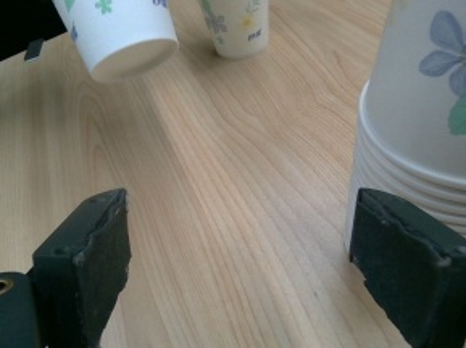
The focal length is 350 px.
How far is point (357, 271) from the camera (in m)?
0.187
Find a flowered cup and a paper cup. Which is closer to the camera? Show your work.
Flowered cup: pixel (460, 100), depth: about 9.0 cm
Paper cup: pixel (121, 29), depth: about 17.5 cm
Depths: 9.0 < 17.5
Closer to the camera: flowered cup
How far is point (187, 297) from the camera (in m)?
0.202
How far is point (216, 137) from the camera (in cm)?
27.6
